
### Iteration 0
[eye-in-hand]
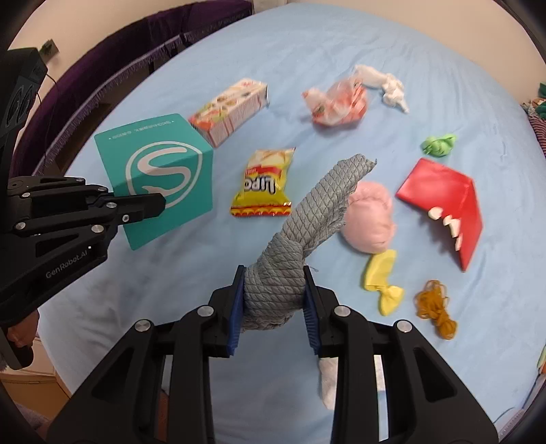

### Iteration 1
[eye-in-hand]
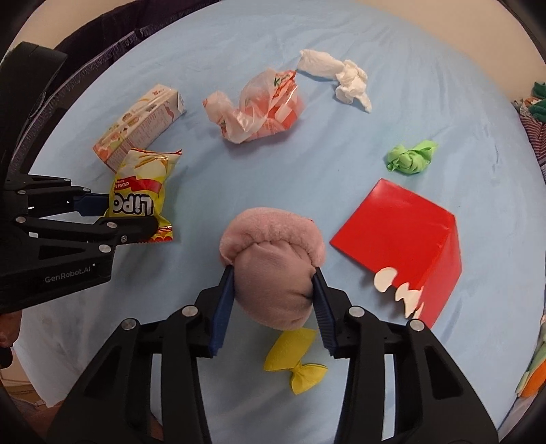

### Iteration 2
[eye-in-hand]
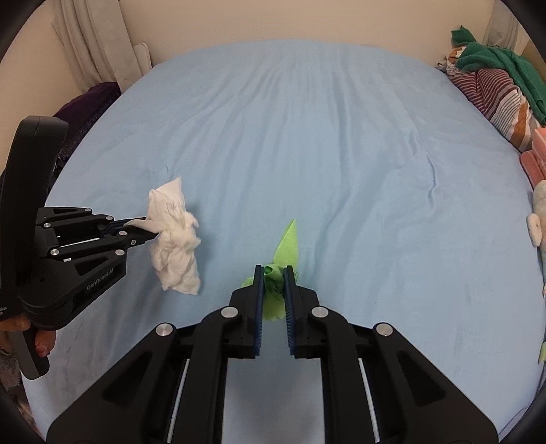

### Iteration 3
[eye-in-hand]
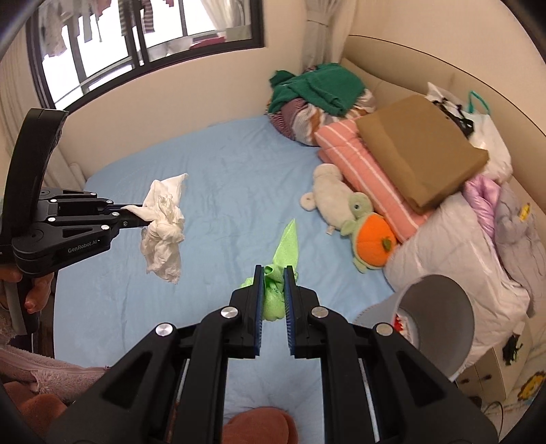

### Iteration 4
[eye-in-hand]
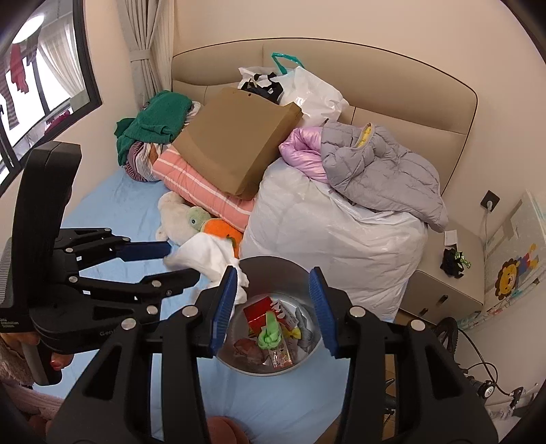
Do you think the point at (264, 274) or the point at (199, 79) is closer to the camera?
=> the point at (264, 274)
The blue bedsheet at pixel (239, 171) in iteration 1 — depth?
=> 191 millimetres
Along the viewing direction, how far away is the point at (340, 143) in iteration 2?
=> 287 millimetres
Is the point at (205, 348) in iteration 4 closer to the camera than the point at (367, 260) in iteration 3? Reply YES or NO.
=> YES
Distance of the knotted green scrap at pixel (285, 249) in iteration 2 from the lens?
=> 132 millimetres
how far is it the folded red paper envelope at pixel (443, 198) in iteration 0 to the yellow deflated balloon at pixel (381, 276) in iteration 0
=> 119 millimetres
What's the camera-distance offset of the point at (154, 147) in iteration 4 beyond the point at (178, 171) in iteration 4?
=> 162 millimetres
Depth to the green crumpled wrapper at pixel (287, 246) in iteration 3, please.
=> 132 millimetres
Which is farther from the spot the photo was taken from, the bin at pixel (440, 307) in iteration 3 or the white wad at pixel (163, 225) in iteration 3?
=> the bin
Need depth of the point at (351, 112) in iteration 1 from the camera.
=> 213 millimetres
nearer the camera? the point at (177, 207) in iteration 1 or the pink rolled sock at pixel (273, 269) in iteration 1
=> the pink rolled sock at pixel (273, 269) in iteration 1
